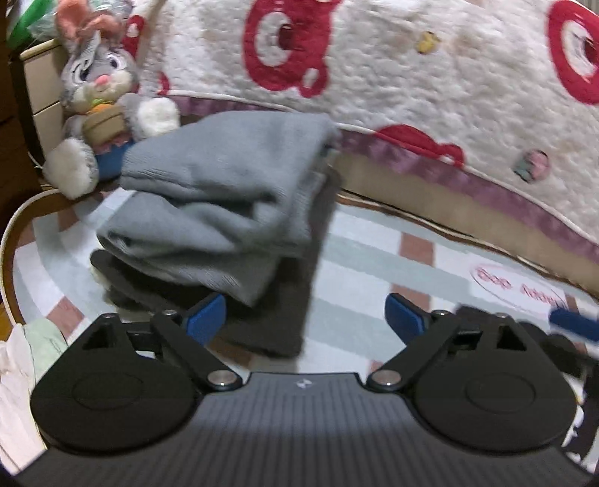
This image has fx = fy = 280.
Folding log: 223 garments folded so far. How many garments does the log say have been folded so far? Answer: The log says 223 garments have been folded so far.
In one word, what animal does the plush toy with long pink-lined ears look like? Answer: Rabbit
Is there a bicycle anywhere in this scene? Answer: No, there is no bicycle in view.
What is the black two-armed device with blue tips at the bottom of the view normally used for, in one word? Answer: Gripping
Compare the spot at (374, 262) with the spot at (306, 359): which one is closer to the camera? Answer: the spot at (306, 359)
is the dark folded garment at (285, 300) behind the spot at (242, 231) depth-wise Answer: yes
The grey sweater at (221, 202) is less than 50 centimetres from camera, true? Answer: yes
